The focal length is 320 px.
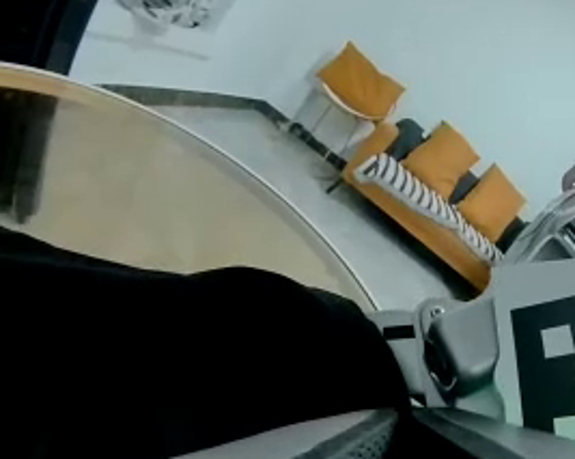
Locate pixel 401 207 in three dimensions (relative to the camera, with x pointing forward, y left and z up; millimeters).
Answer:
(1745, -629, 128)

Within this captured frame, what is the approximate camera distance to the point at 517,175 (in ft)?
6.580

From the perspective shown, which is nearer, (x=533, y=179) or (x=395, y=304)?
(x=395, y=304)

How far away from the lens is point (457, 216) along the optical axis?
1848 millimetres

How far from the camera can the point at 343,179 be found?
6.310ft

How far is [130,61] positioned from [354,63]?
142.1cm

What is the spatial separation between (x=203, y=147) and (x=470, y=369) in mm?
426

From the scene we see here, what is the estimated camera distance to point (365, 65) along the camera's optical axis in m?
2.055

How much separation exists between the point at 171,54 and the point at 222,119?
1.879 feet

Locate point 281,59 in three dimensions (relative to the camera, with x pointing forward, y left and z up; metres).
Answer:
(2.124, 0.091, 1.136)

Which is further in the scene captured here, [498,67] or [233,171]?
[498,67]

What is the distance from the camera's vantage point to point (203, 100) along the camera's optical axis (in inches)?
71.68

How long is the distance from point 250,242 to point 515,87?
7.797ft

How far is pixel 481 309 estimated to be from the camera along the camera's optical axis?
9.0cm

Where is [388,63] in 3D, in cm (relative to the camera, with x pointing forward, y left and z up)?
(210.4, -65.1, 119.5)

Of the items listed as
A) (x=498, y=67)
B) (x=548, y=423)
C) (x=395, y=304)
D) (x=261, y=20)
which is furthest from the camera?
(x=498, y=67)

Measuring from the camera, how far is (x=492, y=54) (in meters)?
1.827

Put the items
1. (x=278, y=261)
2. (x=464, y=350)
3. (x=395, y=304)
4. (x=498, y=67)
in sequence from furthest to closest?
1. (x=498, y=67)
2. (x=395, y=304)
3. (x=278, y=261)
4. (x=464, y=350)

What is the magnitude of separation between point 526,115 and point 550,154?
0.358 meters

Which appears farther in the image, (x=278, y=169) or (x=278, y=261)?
(x=278, y=169)

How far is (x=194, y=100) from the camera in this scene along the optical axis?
1756 millimetres

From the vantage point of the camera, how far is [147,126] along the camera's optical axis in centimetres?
42.6

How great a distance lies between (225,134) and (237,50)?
457 mm
